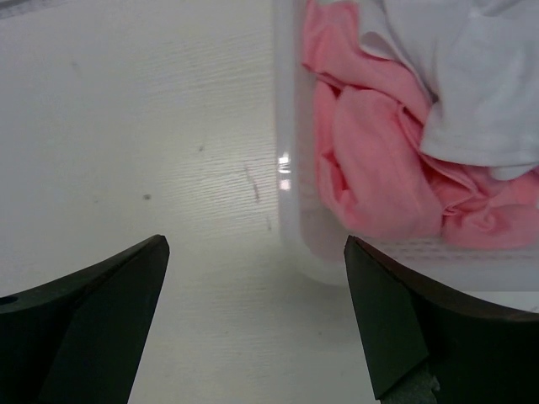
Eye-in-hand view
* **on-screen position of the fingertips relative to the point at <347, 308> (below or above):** Above
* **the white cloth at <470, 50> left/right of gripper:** Right
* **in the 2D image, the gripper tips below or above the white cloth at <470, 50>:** Below
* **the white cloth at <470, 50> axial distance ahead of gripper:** 0.11 m
